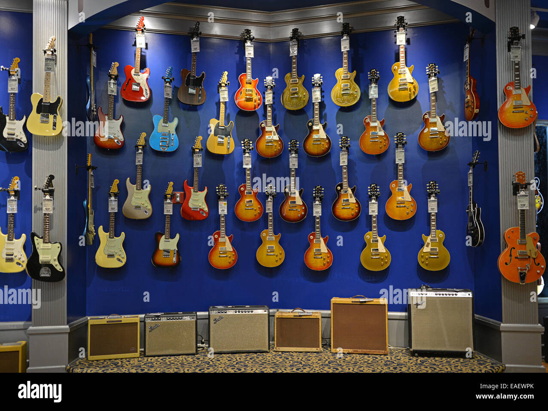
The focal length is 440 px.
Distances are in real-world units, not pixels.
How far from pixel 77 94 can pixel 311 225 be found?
96.3 inches

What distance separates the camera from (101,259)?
13.3 ft

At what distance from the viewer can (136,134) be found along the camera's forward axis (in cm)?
425

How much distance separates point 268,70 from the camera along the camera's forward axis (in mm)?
4481

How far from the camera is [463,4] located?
3.66m

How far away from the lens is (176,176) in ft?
14.1

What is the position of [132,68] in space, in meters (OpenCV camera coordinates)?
(-1.34, -1.30, 4.20)

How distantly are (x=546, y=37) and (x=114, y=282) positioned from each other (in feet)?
16.6

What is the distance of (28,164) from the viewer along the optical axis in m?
3.94

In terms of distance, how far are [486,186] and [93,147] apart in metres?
3.57

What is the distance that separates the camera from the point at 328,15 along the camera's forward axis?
4373 millimetres

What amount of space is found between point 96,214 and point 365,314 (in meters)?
2.61

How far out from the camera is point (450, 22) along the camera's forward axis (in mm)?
4172

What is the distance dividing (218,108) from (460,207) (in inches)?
98.0

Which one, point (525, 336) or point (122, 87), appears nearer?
point (525, 336)

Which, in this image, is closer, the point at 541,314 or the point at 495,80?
the point at 495,80

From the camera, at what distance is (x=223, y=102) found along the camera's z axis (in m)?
4.31

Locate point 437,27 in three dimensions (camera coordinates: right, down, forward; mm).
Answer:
(1554, -1690, 4208)

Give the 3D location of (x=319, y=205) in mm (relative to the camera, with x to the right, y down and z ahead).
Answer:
(438, -2, 4225)

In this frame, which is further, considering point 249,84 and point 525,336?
point 249,84

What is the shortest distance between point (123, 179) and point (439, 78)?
3.13m
